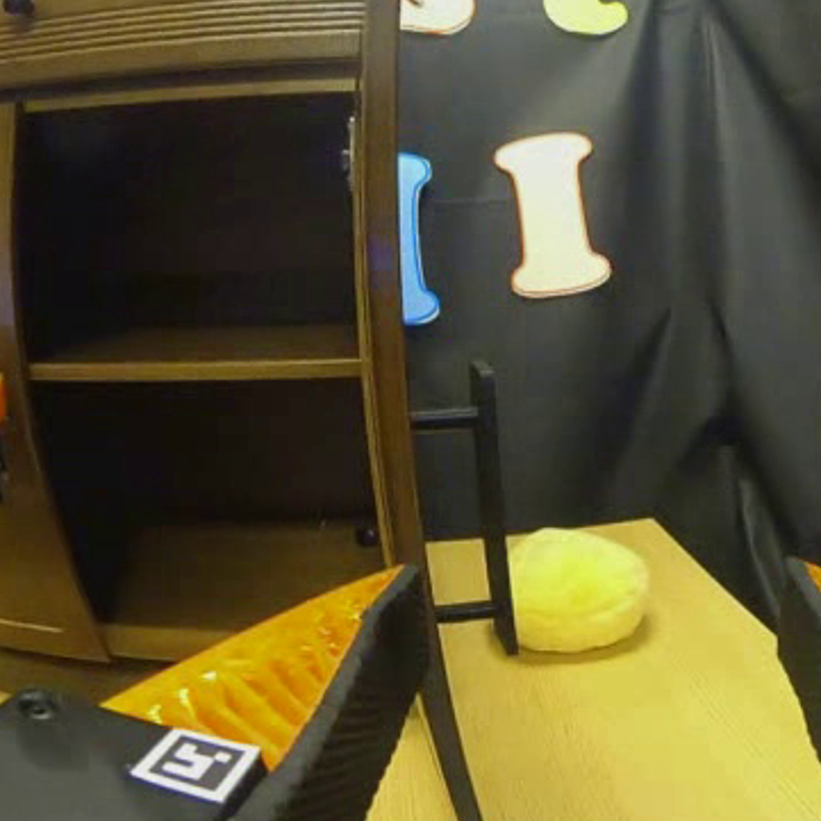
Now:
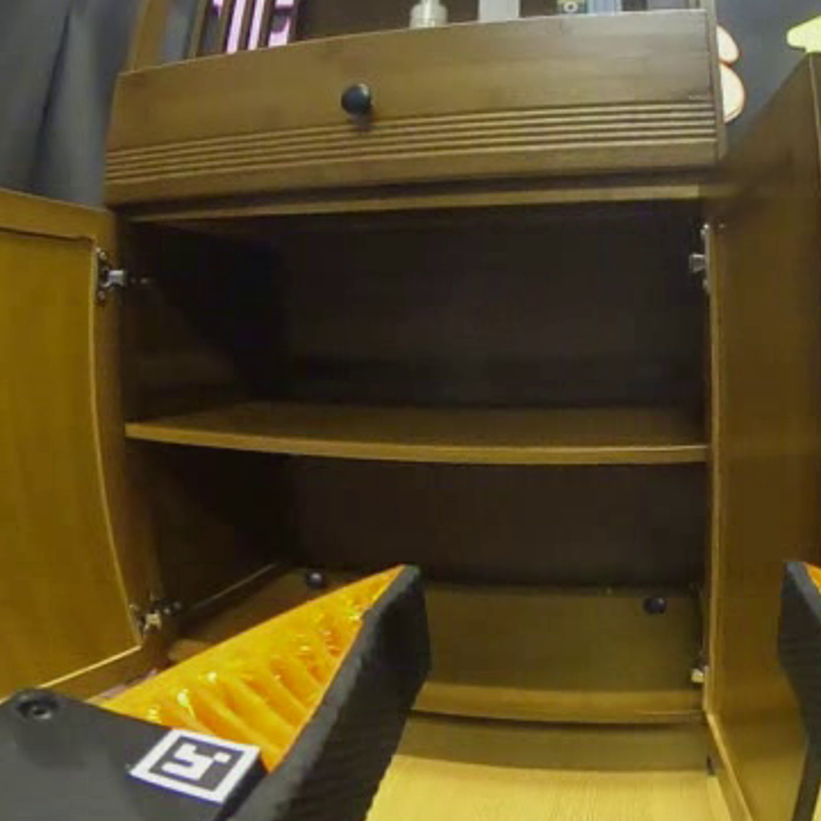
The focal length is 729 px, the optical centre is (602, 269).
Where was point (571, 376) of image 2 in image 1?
[261, 297]
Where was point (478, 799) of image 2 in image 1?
hidden
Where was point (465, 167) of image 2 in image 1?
[114, 66]
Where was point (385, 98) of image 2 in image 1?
out of view
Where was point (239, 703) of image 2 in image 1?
on the gripper
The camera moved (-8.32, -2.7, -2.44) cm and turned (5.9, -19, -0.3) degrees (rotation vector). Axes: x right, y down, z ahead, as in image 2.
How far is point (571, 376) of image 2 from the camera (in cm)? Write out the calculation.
Same point in image 1: (261, 297)
Lens distortion: too large to triangulate
Depth ~ 88.7 cm
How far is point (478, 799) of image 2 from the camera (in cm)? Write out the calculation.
Same point in image 1: hidden, so can't triangulate
Depth ~ 49.0 cm
